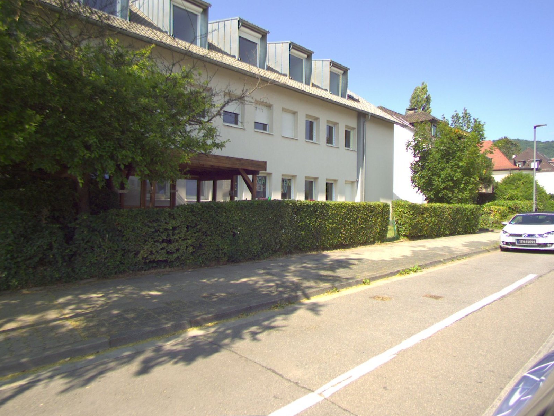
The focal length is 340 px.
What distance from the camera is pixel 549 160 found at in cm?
7180

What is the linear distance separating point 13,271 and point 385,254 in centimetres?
868

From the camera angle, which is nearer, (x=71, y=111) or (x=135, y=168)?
(x=71, y=111)

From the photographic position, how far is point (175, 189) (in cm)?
1237

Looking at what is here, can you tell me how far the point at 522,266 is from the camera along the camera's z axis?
9.09 metres

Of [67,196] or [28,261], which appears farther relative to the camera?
[67,196]

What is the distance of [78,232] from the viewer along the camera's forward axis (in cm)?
605

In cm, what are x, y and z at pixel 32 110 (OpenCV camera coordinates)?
(-378, -144, 511)

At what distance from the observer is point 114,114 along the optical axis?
552cm

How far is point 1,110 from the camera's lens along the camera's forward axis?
4622 mm

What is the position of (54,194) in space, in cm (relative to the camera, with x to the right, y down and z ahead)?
(-459, -26, 685)

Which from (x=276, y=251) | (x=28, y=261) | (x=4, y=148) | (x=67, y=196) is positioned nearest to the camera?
(x=4, y=148)

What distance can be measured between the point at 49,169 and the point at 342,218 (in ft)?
27.7

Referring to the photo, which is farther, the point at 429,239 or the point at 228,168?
the point at 429,239

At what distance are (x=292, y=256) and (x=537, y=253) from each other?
27.1ft

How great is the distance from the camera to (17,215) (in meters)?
5.34

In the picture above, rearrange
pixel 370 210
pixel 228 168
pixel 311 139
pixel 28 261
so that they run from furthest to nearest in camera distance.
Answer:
pixel 311 139 → pixel 370 210 → pixel 228 168 → pixel 28 261

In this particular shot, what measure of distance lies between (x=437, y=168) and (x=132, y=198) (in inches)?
619

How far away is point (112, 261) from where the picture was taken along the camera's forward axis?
627cm

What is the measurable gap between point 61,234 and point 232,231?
3.66m

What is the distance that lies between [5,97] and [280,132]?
487 inches

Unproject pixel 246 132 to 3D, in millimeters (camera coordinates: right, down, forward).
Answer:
(-1331, -3095, 14581)

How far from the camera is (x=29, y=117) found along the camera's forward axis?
16.8 ft
